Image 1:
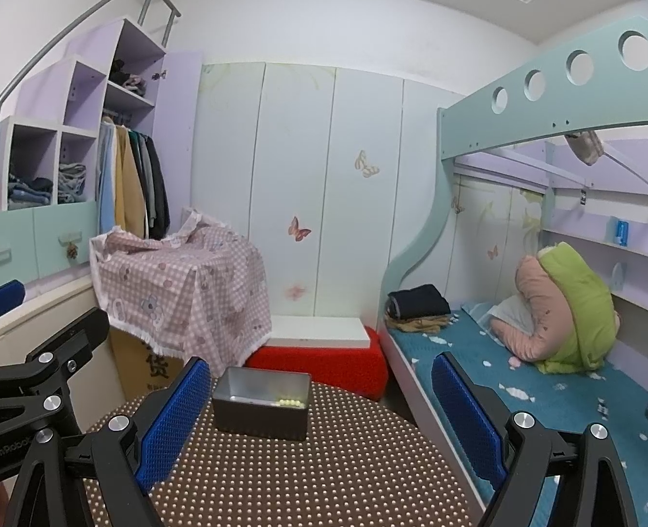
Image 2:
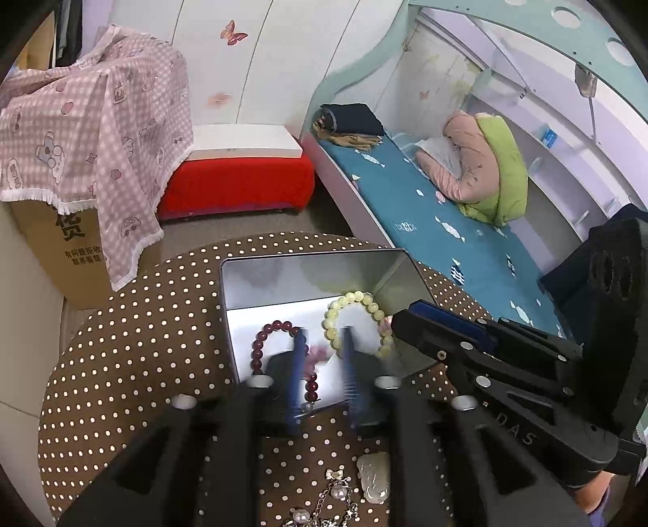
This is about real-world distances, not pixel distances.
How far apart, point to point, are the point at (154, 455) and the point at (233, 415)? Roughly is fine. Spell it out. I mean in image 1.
Three hundred seventy-three millimetres.
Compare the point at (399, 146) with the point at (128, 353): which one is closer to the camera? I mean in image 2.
The point at (128, 353).
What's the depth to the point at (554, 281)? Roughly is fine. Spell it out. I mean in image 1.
One thousand one hundred forty-five millimetres.
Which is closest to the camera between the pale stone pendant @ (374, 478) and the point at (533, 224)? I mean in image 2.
The pale stone pendant @ (374, 478).
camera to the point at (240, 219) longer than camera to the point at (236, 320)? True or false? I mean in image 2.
True.
